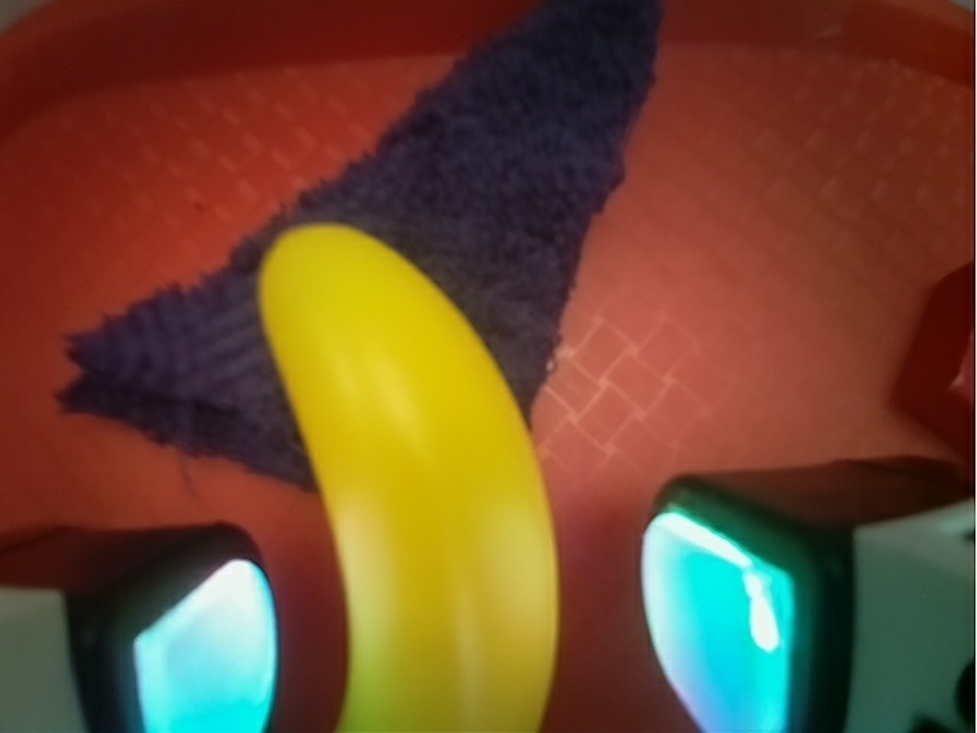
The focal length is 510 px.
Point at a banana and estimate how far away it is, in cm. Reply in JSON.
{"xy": [420, 489], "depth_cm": 5.4}
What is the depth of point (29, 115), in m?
0.105
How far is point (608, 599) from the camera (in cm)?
8.1
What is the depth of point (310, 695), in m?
0.080
